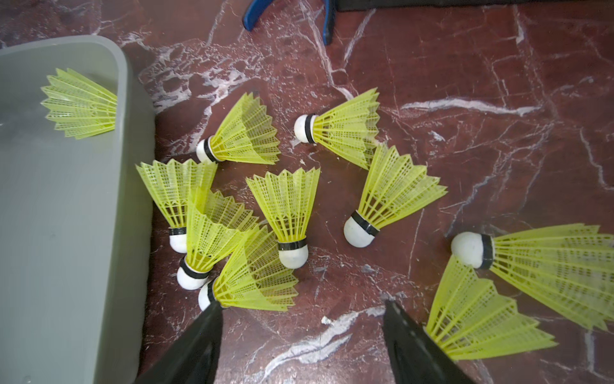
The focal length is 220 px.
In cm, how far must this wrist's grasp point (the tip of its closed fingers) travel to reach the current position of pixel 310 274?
10.3

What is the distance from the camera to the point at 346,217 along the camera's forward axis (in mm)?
206

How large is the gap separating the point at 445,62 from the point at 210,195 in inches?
11.06

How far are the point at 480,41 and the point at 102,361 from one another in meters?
0.430

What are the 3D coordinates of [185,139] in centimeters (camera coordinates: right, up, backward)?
(-13.2, 5.3, -24.6)

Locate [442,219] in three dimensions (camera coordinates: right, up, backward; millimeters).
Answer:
(129, -25, -197)

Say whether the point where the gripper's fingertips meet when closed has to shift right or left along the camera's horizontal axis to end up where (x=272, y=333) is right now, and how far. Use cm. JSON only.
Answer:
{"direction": "left", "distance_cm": 2.6}

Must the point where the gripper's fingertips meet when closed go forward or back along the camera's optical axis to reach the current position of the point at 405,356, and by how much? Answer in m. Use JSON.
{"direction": "back", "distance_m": 0.018}

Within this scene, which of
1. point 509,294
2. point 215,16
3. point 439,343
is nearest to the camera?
point 439,343

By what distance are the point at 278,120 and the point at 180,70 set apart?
0.148 metres

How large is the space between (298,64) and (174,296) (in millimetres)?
265

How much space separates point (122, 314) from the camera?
161 millimetres

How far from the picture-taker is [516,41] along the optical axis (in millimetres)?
234

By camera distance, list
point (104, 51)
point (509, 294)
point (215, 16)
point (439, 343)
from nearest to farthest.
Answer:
point (439, 343)
point (509, 294)
point (104, 51)
point (215, 16)

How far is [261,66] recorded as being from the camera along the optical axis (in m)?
0.261

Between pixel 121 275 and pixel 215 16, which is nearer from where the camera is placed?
pixel 121 275

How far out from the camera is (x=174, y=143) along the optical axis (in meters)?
0.246

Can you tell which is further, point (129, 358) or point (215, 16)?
point (215, 16)

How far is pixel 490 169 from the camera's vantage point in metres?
0.203

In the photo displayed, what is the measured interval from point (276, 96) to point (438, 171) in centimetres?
18.6

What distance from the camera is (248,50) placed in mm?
270

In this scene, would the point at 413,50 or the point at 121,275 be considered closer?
the point at 121,275

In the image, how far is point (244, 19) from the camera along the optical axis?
0.862ft

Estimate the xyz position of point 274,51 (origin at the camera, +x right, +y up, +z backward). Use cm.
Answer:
(-3.4, 15.8, -26.5)

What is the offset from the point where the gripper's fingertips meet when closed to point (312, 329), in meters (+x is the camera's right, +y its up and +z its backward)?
(0.008, -0.061, -0.089)

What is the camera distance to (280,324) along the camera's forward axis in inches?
7.40

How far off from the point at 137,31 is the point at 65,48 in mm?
107
